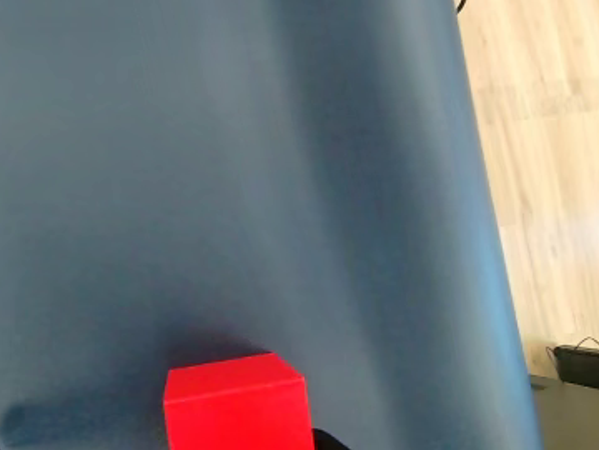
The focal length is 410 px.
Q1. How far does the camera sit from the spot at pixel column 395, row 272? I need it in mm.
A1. 159 mm.

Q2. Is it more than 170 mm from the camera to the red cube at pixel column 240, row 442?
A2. No.

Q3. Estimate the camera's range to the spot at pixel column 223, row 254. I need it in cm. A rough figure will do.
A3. 14 cm.

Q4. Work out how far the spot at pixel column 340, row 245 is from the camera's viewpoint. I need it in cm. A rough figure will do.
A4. 15 cm.

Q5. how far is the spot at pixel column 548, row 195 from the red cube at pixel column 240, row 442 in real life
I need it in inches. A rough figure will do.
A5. 50 in.

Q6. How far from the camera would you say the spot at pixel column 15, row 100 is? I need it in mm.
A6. 120 mm.

